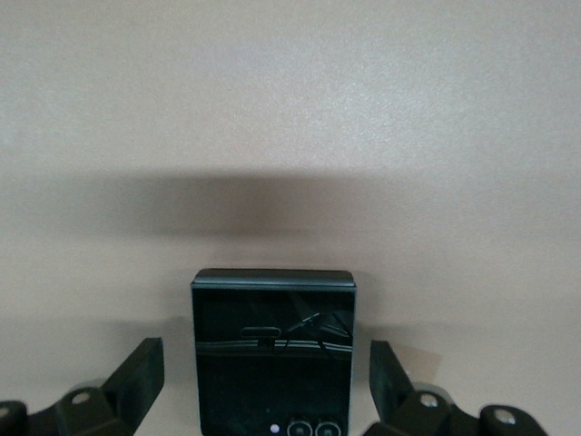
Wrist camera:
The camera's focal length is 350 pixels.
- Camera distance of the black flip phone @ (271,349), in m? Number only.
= 0.152
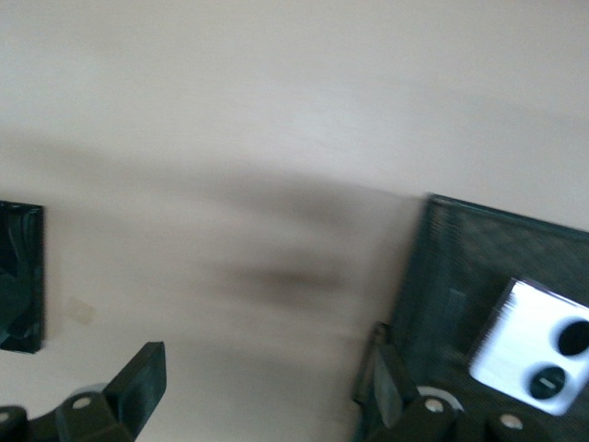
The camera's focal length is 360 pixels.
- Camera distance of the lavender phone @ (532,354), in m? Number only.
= 0.262
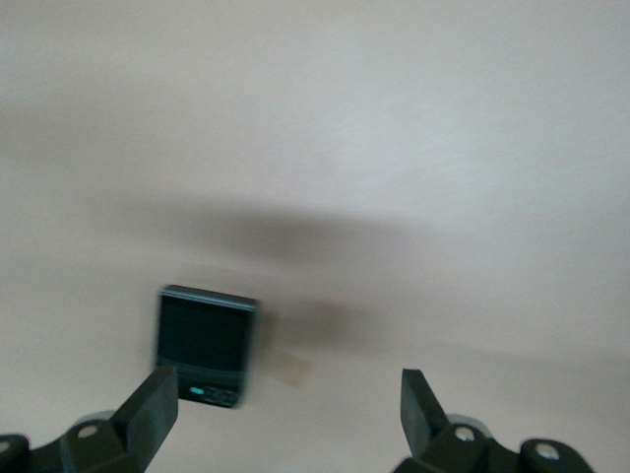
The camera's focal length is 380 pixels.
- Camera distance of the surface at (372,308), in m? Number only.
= 0.282
